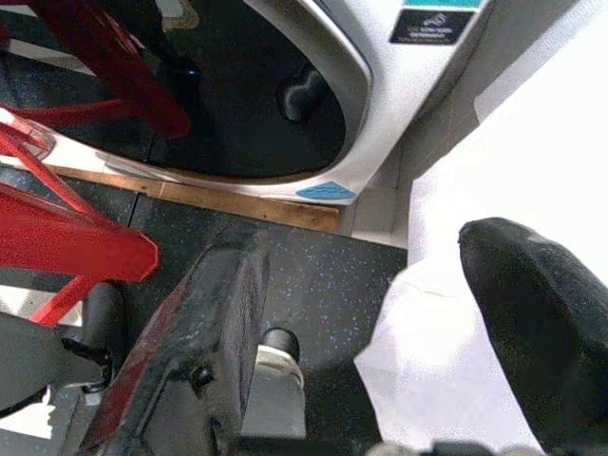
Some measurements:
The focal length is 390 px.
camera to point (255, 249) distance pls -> 3.1 in
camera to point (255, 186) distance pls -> 24.5 in
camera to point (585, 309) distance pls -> 2.4 in
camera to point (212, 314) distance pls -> 2.4 in
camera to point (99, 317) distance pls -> 22.7 in
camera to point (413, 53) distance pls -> 10.3 in
